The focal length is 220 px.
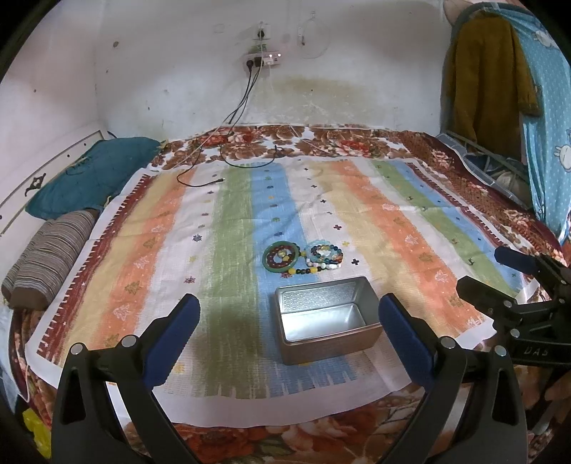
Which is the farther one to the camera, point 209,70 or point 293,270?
point 209,70

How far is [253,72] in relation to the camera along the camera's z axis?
83.3cm

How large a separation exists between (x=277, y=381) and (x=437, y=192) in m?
0.860

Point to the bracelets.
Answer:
[303,256]

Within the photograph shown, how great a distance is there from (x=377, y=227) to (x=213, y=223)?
1.341ft

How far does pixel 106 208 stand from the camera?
1.782ft

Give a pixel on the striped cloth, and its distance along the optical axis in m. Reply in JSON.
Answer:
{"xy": [393, 221], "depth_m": 0.545}

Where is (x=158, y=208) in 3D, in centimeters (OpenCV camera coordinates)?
(-39.5, -8.0, 57.4)

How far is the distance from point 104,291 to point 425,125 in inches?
66.84

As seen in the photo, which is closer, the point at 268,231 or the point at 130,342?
the point at 130,342

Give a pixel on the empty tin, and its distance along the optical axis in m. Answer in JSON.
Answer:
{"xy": [327, 318], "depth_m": 0.332}

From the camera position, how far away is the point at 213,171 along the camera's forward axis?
0.760m

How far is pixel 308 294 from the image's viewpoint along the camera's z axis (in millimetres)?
322

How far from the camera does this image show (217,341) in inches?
11.35

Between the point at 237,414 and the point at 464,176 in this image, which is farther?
the point at 464,176

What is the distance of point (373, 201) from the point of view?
61.9 cm

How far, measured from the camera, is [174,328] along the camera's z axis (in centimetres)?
7.9

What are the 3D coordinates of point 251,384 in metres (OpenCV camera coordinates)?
(-0.049, 0.195, 0.236)

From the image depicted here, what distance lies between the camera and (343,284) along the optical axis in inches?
12.65

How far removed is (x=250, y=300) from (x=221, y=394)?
16.7 centimetres
